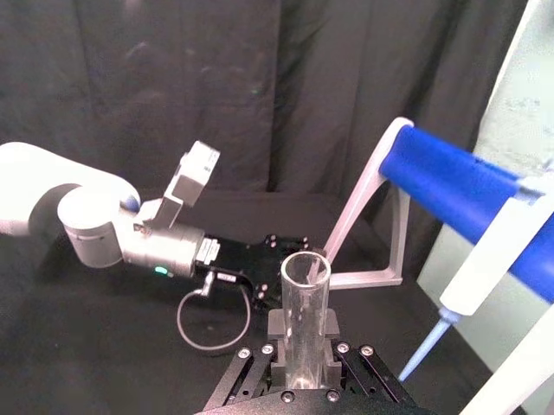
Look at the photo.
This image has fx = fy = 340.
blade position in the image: not found
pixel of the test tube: (x=304, y=316)
